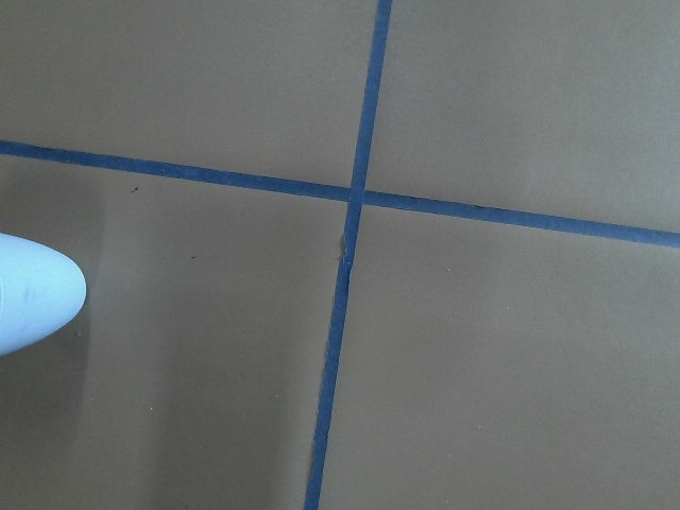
What's the depth of pixel x=542, y=133 in this frame?
Answer:
35.3 cm
I want to know how far pixel x=56, y=140 is from the camera.
Answer:
35.8 cm
If I'm looking through this camera, how far away is pixel x=639, y=486?
Answer:
34.4 cm
